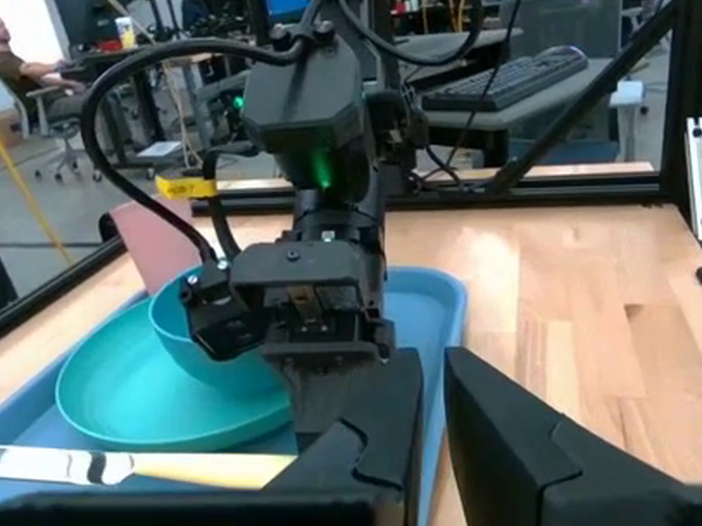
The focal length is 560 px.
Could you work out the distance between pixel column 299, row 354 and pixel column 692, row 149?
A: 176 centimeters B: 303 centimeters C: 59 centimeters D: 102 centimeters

C: 59 centimeters

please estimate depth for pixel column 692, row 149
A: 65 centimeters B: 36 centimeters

A: 65 centimeters

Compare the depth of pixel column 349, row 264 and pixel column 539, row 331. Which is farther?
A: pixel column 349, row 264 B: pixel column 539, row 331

B: pixel column 539, row 331

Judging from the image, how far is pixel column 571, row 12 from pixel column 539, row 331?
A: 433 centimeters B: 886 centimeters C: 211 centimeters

C: 211 centimeters

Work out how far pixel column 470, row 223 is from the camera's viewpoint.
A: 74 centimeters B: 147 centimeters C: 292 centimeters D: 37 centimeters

A: 74 centimeters

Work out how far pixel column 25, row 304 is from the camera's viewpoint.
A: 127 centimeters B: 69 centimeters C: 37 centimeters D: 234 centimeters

B: 69 centimeters

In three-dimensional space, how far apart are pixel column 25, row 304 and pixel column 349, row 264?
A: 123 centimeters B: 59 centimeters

B: 59 centimeters

